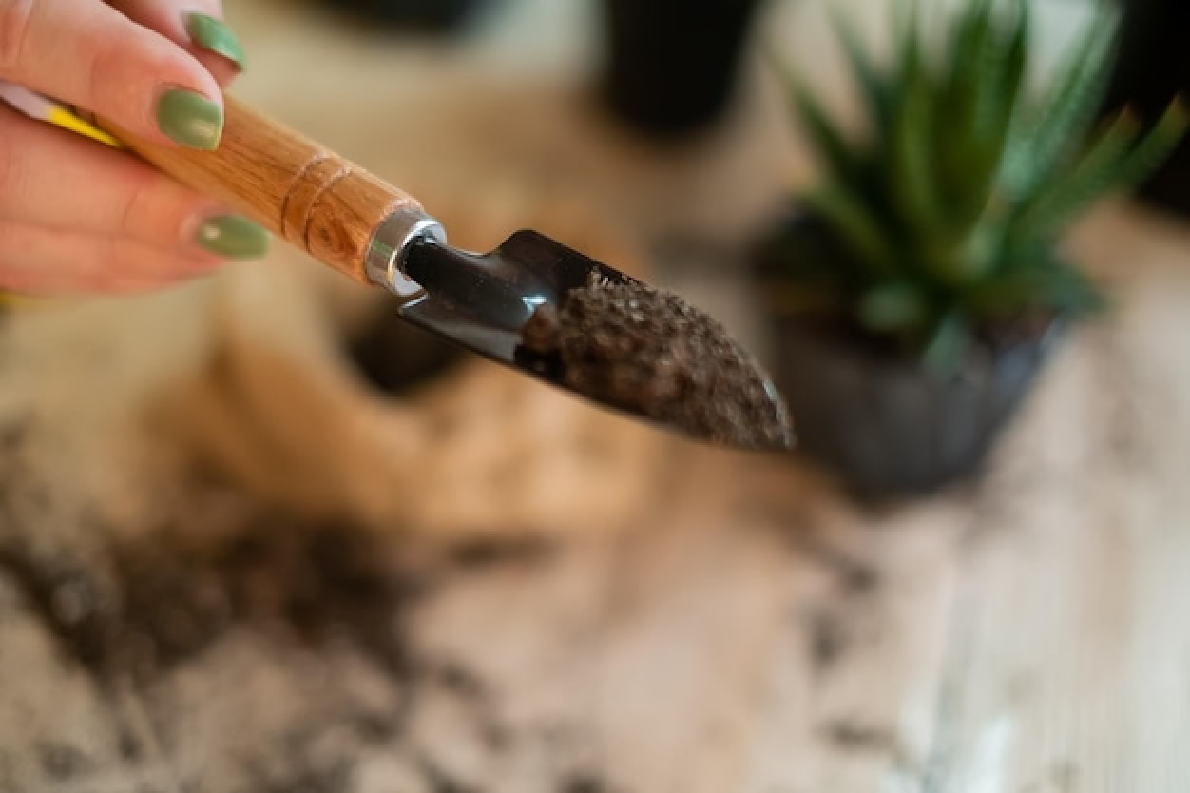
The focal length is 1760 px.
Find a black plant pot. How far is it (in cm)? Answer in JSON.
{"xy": [898, 406], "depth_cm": 50.1}
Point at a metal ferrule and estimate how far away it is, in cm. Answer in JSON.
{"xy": [396, 248], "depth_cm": 35.3}
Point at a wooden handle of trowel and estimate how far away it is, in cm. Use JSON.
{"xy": [284, 185], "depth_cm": 36.4}
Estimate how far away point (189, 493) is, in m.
0.525
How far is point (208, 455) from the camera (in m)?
0.537
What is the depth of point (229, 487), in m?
0.529
